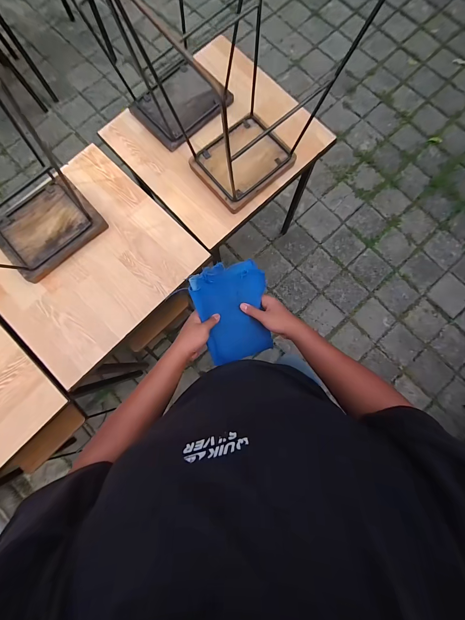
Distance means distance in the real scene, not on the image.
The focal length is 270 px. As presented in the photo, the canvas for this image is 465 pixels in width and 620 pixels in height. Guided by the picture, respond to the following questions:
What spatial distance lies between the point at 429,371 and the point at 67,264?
188.9 centimetres

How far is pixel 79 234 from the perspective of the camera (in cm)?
84.9

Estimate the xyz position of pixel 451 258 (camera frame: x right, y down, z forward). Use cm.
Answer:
(137.7, -32.2, 167.1)

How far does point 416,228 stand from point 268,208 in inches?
37.56

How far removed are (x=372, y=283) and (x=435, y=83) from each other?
161.0 centimetres

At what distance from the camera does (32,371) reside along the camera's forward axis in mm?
810

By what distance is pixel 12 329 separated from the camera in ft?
2.730

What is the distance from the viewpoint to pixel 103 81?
1994 mm

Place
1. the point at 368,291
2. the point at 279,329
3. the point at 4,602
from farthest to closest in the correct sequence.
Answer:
the point at 368,291, the point at 279,329, the point at 4,602

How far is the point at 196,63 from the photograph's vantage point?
0.991 meters

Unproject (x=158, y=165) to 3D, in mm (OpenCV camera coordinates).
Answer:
(-260, -507, 931)

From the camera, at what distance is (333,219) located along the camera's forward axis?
1.685 meters

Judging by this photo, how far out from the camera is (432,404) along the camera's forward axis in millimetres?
1499

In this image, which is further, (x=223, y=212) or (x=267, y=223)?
(x=267, y=223)

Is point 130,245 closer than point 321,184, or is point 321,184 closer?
point 130,245

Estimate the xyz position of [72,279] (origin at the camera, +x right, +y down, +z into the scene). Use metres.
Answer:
(-0.522, -0.099, 0.869)

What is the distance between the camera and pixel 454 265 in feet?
5.458

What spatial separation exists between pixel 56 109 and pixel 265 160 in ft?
6.217

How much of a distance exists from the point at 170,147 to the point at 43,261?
56.7 cm

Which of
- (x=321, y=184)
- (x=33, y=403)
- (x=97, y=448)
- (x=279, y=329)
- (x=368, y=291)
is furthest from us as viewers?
(x=321, y=184)

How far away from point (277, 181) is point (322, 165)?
1144 millimetres

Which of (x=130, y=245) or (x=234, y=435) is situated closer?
(x=234, y=435)

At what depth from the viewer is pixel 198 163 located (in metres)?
0.892
